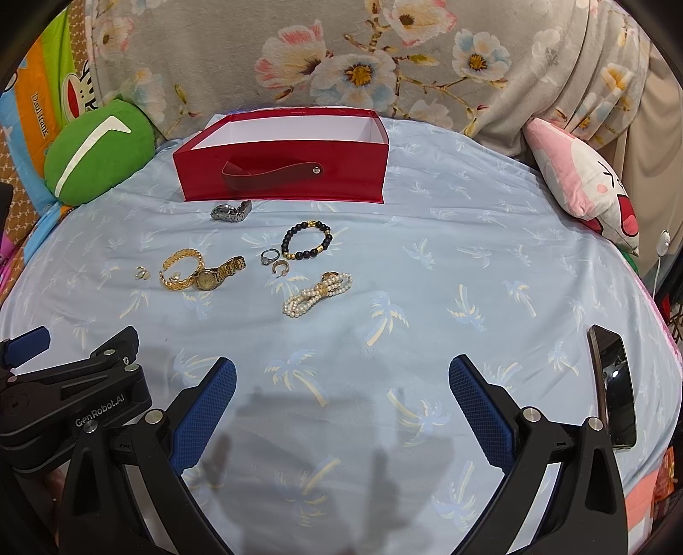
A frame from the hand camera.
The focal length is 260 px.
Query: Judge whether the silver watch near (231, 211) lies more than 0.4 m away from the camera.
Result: No.
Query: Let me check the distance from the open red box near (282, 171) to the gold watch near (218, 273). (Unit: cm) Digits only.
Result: 16.3
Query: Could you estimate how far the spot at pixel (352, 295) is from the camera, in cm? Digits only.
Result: 25.0
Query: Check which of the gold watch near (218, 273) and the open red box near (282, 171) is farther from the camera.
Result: open red box
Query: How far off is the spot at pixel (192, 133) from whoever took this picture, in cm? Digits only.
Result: 57.8
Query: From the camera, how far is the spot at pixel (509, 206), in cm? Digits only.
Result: 41.5
